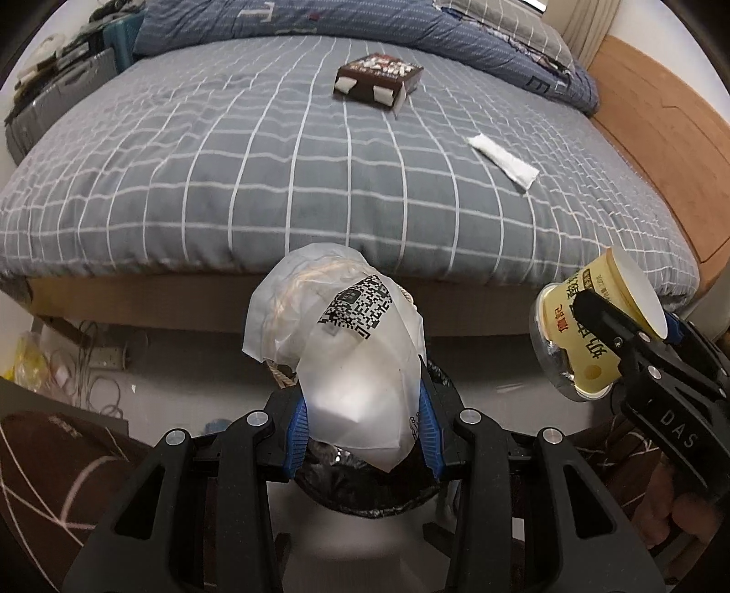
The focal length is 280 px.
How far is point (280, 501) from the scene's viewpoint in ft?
1.638

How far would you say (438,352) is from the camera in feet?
2.392

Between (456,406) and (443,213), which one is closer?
(456,406)

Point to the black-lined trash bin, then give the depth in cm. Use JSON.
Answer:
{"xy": [365, 483], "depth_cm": 42.0}

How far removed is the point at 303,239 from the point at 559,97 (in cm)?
139.4

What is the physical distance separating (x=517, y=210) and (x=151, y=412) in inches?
33.14

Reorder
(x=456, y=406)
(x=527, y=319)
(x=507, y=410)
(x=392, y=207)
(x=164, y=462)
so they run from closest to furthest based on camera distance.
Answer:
(x=164, y=462), (x=456, y=406), (x=392, y=207), (x=527, y=319), (x=507, y=410)

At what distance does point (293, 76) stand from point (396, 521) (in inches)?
36.37

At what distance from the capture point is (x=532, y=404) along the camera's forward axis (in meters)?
0.697

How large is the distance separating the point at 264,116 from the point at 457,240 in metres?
0.249

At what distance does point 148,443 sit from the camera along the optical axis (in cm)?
48.6

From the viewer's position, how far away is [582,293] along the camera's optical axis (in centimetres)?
11.3

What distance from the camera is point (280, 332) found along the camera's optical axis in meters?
0.105

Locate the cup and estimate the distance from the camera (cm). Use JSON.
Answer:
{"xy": [577, 346], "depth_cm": 12.1}

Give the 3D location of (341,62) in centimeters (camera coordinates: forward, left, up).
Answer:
(44.3, 4.6, 51.2)

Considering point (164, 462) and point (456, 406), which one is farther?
point (456, 406)

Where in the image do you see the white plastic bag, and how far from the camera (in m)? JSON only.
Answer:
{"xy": [351, 365], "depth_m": 0.092}

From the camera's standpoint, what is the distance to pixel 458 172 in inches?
9.65

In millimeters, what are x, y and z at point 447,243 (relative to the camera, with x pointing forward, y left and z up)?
(240, -75, 50)

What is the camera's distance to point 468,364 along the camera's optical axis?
2.388 feet
